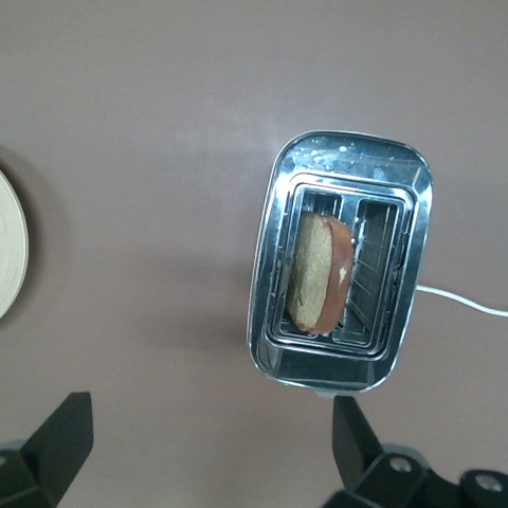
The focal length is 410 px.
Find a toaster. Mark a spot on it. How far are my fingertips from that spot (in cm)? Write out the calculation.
Where the fingertips would meet: at (217, 404), depth ~ 16.4 cm
Toaster: at (364, 180), depth ~ 37.1 cm
Forward = object depth - fingertip depth = 37.1 - 16.4 = 20.7 cm
Right of the fingertips ~ 12.0 cm
Down from the fingertips ~ -12.8 cm
Total distance = sqrt(forward**2 + right**2 + down**2) = sqrt(20.7**2 + 12.0**2 + (-12.8)**2) = 27.1 cm
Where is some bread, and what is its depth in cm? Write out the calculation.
Pixel: (322, 254)
Edge pixels: (311, 332), (330, 216)
Size in the image = sqrt((330 - 311)**2 + (332 - 216)**2) = 118 px
Real size ~ 10.2 cm
Depth = focal length * real size / size in the image = 410 * 10.2 / 118 = 35.4 cm
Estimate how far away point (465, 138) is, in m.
0.54
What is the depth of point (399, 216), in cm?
37.8
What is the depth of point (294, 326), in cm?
40.6
